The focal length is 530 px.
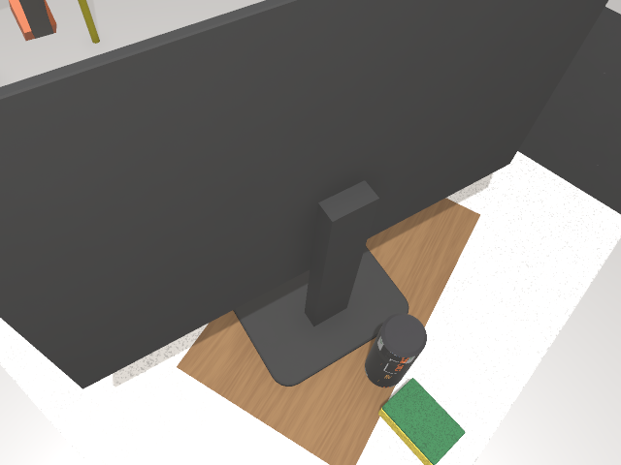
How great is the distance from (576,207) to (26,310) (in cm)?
81.5

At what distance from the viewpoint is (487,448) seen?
1.32 m

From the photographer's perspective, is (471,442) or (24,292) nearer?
(24,292)

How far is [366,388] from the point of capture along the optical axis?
27.55 inches

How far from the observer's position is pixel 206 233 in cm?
44.5

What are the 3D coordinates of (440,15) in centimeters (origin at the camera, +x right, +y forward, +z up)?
(9.5, 39.0, 16.0)

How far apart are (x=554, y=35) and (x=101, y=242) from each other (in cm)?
45.4

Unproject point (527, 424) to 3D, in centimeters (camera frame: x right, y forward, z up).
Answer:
(55.2, 135.2, -49.1)

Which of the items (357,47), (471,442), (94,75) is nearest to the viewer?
(94,75)

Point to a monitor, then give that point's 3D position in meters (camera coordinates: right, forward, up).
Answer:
[257,170], at (-0.041, 0.415, 0.049)

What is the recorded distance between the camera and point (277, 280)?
60.6 centimetres

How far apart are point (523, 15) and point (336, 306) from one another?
0.41 m

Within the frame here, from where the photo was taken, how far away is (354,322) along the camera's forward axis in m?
0.74

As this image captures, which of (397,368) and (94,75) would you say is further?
(397,368)

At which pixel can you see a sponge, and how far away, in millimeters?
(421,422), 648 millimeters

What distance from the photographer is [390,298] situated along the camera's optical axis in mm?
759

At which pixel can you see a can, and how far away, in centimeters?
[395,350], 59.0 centimeters

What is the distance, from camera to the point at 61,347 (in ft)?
1.50

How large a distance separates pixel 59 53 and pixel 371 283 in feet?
5.62

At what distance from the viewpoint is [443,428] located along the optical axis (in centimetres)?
64.6
